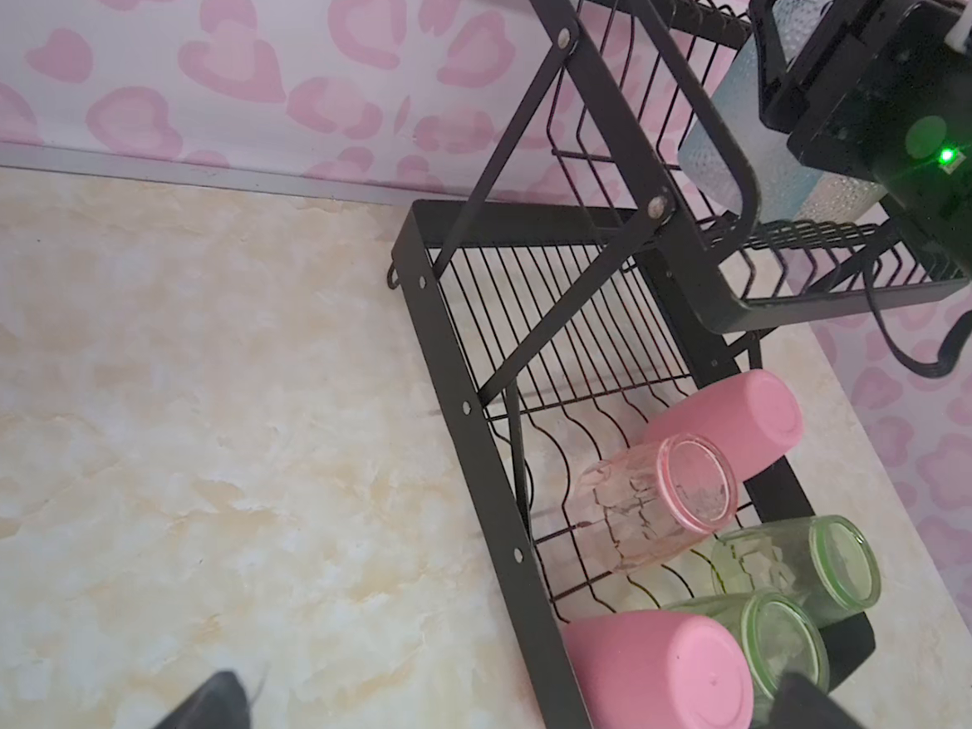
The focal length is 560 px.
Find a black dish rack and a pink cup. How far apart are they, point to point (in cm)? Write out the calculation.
Black dish rack: at (576, 305), depth ≈ 27.9 cm
Pink cup: at (660, 665), depth ≈ 28.1 cm
Gap in the image plane ≈ 17.4 cm
Depth gap = 28.1 − 27.9 = 0.2 cm
Straight-line distance = √(gap in the image plane² + depth gap²) = √(17.4² + 0.2²) = 17.4 cm
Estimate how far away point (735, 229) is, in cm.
20.8
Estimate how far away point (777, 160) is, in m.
0.30
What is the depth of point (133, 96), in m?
0.39
